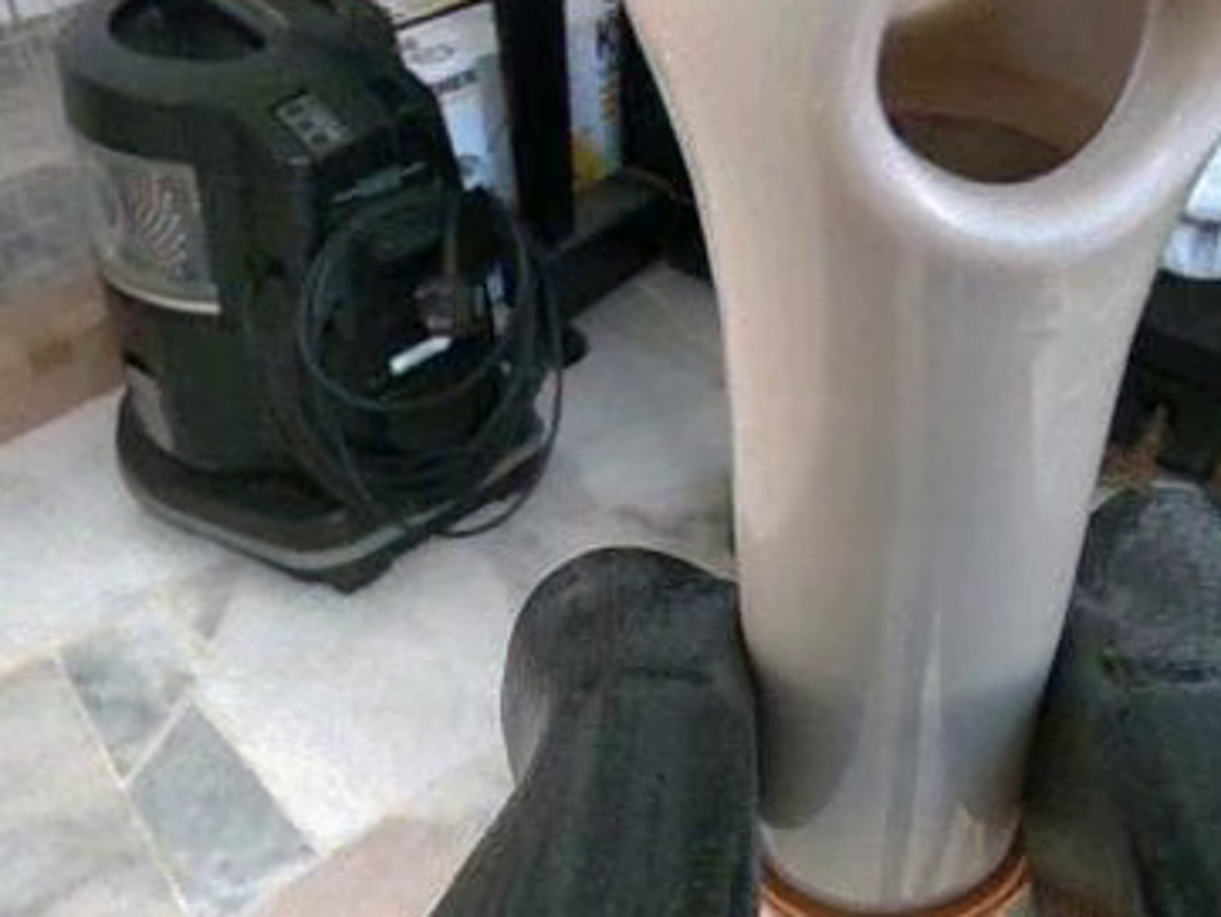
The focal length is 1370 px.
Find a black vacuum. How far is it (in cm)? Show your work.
Pixel: (292, 255)
Endpoints: (110, 303), (527, 237)
Apparent size = √((527 - 110)² + (303 - 237)²) = 422 px
Actual size ≈ 32.0 cm
Distance = focal length × actual size / apparent size = 1370 × 32.0 / 422 = 103.9 cm
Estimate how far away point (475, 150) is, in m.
1.325
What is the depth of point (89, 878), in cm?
93.5
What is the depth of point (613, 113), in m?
1.415
